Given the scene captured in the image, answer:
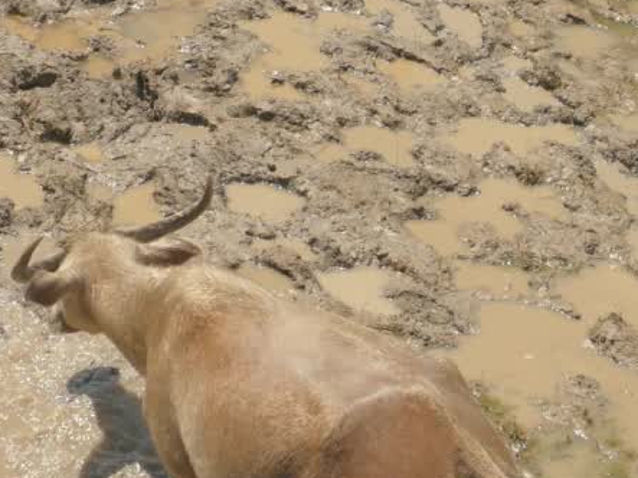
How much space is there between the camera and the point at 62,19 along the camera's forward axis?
979cm

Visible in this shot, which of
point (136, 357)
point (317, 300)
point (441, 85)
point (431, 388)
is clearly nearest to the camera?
point (431, 388)

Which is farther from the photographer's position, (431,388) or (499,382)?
(499,382)

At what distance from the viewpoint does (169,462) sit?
5.82 m

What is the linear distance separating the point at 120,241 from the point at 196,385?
1147 millimetres

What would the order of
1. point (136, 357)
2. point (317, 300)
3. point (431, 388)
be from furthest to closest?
point (317, 300), point (136, 357), point (431, 388)

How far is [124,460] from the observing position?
6.67m

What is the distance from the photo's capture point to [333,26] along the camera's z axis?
9.83 meters

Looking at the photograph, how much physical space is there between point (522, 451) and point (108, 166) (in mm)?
3297

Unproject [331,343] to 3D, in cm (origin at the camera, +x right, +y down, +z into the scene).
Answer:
(6, 41, 532)

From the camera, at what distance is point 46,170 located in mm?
8376

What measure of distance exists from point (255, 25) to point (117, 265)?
394cm

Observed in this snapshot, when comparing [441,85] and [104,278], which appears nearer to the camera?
[104,278]

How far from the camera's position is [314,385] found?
202 inches

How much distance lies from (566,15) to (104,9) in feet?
11.3

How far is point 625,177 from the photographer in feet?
27.9

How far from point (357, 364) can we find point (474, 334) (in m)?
2.33

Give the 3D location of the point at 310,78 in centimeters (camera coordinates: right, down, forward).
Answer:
(-6, -111, 925)

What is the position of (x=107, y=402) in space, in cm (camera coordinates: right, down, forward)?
(-104, 81, 694)

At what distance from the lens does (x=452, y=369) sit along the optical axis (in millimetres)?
5422

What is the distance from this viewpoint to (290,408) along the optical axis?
511 cm

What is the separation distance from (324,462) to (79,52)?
5.28 meters

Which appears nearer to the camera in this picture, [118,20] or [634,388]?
[634,388]
